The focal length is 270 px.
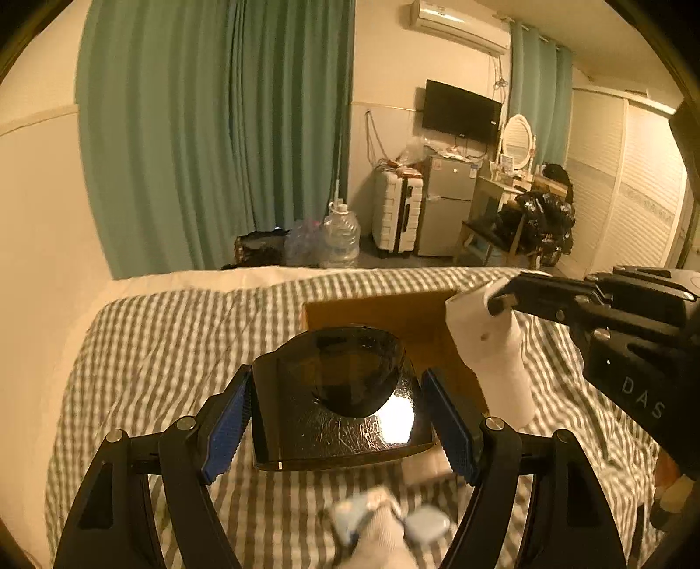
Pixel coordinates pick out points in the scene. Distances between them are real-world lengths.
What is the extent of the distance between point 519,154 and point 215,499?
2.912 metres

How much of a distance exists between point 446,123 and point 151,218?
2201 millimetres

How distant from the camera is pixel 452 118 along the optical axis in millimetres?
1722

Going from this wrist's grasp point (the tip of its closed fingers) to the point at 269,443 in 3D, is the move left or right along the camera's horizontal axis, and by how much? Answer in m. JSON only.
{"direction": "left", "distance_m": 0.025}

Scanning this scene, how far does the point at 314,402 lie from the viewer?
0.306 feet

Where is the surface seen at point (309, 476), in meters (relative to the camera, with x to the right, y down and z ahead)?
(-0.035, 0.213, 0.276)

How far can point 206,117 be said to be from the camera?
1.251 meters

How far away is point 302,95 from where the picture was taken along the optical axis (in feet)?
5.481

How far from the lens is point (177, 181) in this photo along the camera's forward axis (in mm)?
1098

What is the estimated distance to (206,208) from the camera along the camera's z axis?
1459 millimetres

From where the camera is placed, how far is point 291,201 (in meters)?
2.235

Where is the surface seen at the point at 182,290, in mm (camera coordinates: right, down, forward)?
(-316, -19, 481)

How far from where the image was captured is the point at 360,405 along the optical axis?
0.094 metres

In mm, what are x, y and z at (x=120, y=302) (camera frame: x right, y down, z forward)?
(-404, 3, 378)

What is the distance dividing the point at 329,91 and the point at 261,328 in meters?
2.143

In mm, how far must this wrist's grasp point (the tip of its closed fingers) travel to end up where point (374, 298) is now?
238

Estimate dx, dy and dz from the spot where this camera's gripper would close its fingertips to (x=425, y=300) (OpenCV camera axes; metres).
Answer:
(0.126, -0.035, 0.244)

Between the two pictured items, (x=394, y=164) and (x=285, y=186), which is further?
(x=285, y=186)

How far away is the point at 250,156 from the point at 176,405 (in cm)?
216.8

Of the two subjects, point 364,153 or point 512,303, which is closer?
point 512,303

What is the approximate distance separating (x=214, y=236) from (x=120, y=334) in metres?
1.434

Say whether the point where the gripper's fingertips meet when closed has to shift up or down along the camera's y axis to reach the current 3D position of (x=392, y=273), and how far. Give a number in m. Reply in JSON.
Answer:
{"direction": "up", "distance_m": 0.091}

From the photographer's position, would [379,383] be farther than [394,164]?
No

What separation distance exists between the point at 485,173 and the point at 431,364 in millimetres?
2249

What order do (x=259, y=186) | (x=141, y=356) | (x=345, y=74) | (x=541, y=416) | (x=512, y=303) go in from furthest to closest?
(x=259, y=186), (x=345, y=74), (x=141, y=356), (x=541, y=416), (x=512, y=303)

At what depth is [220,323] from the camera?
17.90 inches

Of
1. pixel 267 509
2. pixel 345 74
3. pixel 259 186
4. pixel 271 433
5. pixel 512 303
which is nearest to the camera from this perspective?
pixel 271 433
